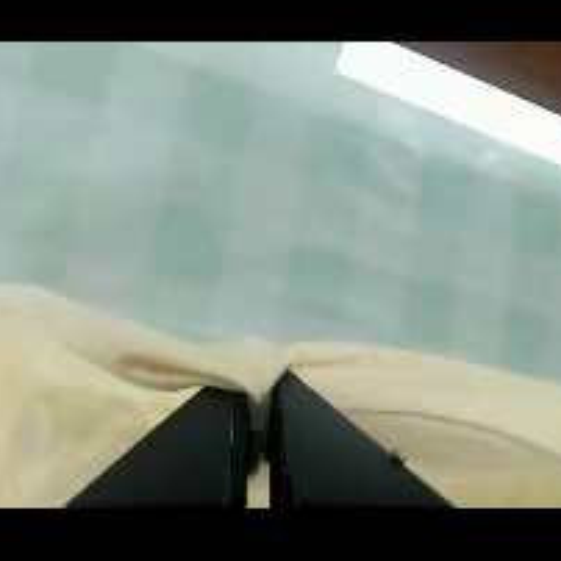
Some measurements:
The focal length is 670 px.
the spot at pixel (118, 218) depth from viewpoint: 0.336 meters
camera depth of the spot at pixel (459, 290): 0.414 meters
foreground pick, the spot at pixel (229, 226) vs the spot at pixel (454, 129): the spot at pixel (229, 226)
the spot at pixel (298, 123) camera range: 0.385 meters
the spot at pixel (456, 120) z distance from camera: 0.430 meters
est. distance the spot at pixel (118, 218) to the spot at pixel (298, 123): 0.120 meters
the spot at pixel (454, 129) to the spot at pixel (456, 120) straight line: 0.007 meters
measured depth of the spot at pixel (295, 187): 0.379 meters
